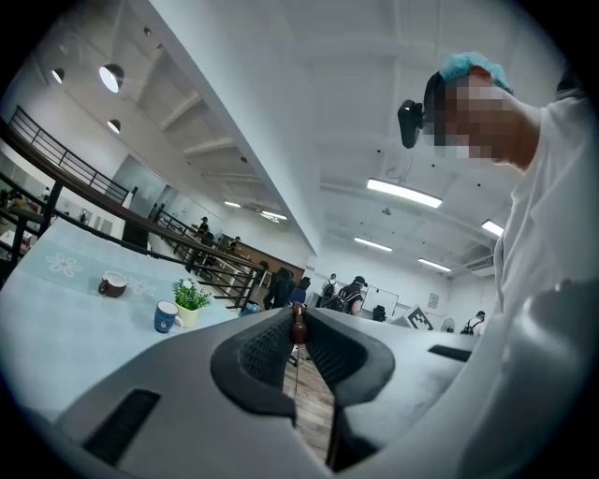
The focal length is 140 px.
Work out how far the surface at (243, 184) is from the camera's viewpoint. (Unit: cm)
546.5cm

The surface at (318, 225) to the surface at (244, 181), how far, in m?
3.261m

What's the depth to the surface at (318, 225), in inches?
185.3in

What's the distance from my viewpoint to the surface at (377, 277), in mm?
5003mm

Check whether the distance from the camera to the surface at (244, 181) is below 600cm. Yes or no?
Yes

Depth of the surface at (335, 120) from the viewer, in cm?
208.6cm

